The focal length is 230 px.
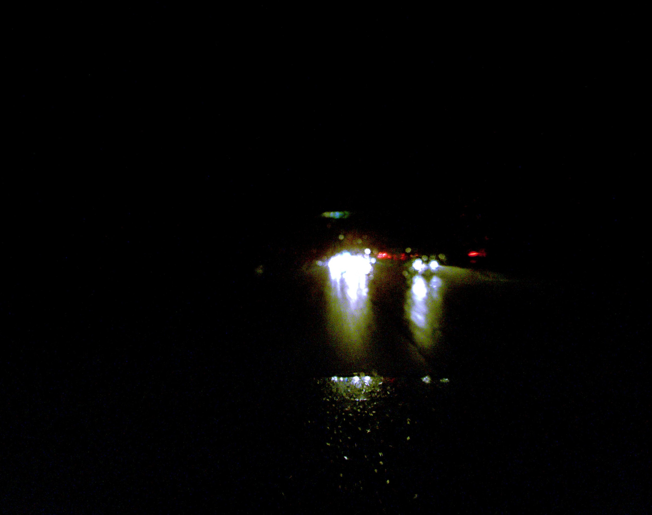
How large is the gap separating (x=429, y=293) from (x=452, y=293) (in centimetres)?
92

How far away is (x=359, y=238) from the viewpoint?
285 cm

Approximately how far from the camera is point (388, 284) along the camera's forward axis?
13.5m

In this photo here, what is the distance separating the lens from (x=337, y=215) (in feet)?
67.1

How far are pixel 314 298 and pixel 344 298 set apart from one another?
49.5 inches

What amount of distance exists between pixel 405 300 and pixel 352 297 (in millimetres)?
2053

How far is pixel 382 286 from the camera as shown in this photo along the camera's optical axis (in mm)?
12300

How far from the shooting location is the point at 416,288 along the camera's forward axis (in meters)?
11.2

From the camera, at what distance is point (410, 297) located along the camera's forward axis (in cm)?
887

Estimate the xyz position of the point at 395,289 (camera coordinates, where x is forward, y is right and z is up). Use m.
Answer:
(11.32, 3.36, -1.43)

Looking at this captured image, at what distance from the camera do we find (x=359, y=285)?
1313 centimetres

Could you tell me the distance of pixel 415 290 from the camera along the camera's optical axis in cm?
1094

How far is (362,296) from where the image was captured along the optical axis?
9.61 meters

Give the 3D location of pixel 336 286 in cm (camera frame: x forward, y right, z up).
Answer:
(1293, 51, -150)

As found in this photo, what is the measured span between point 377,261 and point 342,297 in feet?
162

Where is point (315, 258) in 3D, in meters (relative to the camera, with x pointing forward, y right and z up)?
(57.90, -3.00, 0.50)
